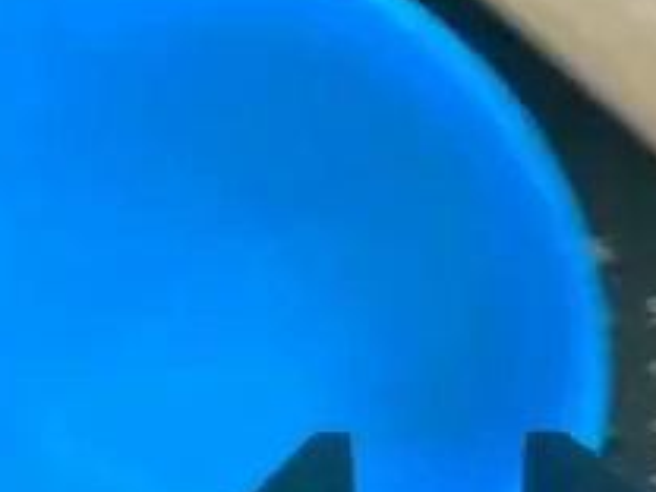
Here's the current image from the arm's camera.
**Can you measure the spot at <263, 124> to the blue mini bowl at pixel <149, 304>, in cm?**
~3.9 centimetres

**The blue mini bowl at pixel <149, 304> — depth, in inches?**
~6.8 inches

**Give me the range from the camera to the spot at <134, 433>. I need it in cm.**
~17.8 centimetres

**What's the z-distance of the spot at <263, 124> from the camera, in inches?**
~6.0 inches

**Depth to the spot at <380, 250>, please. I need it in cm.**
~15.8 centimetres

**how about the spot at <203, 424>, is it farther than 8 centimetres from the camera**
yes

